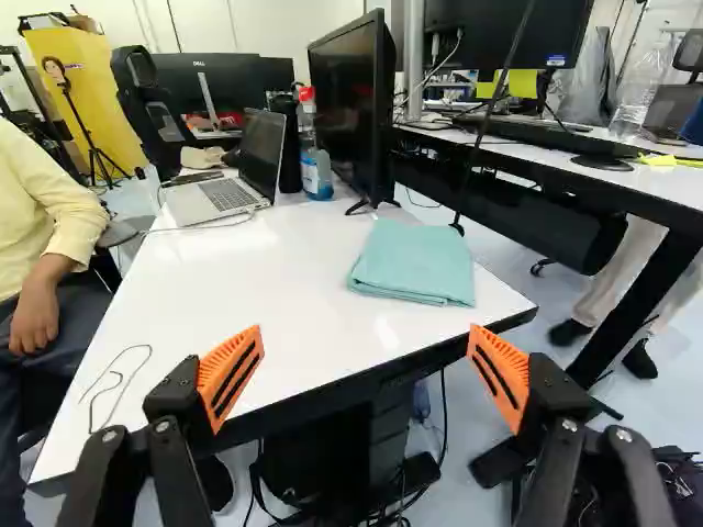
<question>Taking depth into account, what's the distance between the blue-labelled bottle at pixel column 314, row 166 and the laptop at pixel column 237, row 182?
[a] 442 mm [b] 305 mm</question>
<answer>b</answer>
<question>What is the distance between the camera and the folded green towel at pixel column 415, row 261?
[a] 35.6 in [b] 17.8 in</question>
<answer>b</answer>
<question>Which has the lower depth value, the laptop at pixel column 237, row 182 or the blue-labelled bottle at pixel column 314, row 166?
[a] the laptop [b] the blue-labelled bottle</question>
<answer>b</answer>
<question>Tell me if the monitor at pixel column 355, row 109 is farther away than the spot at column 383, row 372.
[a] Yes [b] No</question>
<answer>a</answer>
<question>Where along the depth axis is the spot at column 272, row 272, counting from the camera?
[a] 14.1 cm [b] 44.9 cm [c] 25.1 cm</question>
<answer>b</answer>
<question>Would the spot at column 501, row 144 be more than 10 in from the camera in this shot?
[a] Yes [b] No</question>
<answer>a</answer>
